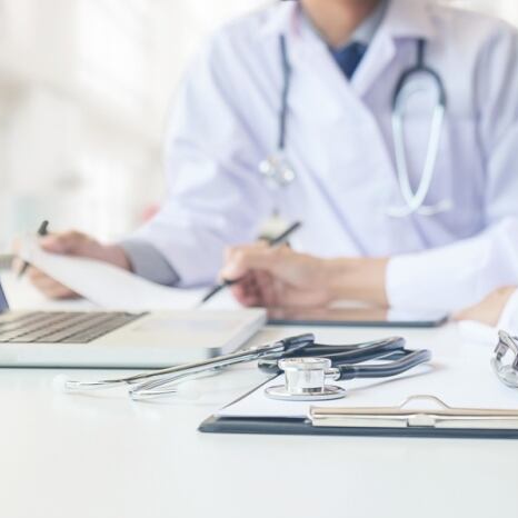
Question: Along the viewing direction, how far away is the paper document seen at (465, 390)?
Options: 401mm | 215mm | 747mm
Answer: 747mm

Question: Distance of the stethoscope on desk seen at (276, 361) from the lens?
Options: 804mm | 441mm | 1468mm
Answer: 804mm

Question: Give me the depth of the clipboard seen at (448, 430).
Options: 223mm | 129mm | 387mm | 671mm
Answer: 671mm

